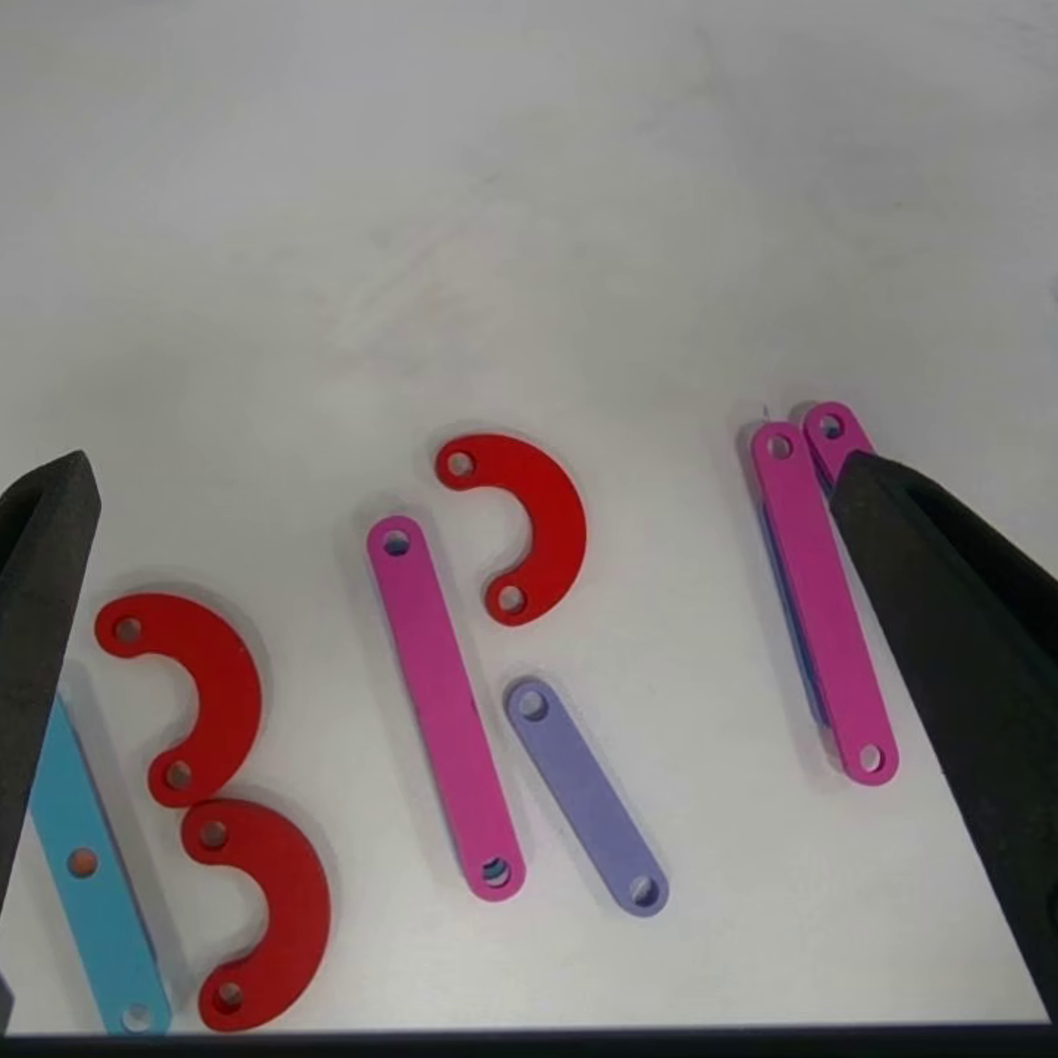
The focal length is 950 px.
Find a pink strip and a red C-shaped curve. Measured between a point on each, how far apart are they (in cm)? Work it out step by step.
Pink strip: at (438, 681), depth ≈ 31.9 cm
Red C-shaped curve: at (150, 622), depth ≈ 31.5 cm
Offset in the image plane ≈ 9.8 cm
Depth offset = 31.9 − 31.5 = 0.4 cm
Total distance = √(offset in the image plane² + depth offset²) = √(9.8² + 0.4²) = 9.8 cm
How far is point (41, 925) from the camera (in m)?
0.303
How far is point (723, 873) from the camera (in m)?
0.324
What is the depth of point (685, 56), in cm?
37.5
